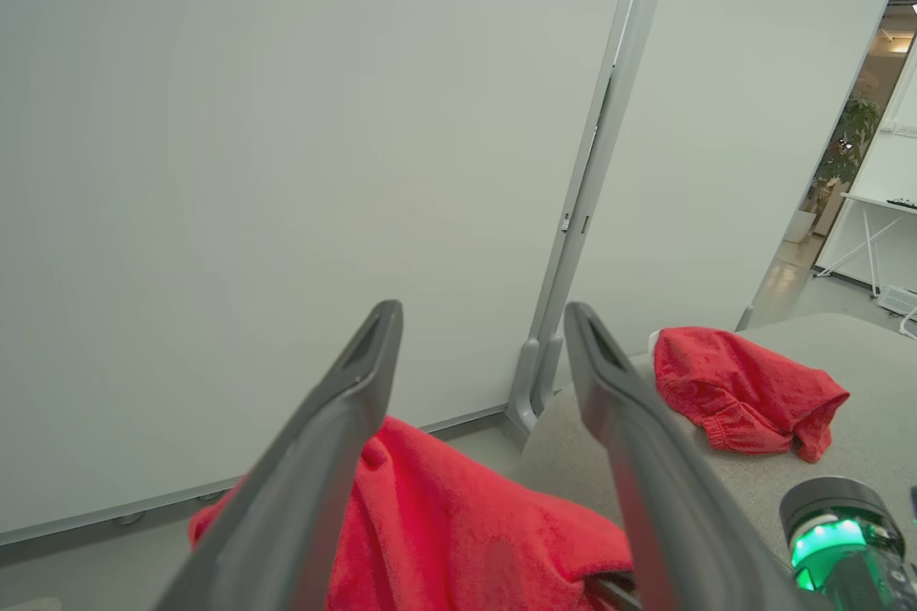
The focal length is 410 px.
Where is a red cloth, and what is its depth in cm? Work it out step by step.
Position in the image: (760, 400)
Edge pixels: (719, 449), (762, 347)
Size in the image = sqrt((762 - 719)^2 + (449 - 347)^2) = 111 px
True size: about 12.5 cm
Distance = focal length * true size / size in the image = 410 * 12.5 / 111 = 46.2 cm
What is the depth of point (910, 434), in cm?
51.6
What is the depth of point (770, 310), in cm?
269.0
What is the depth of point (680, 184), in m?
0.914
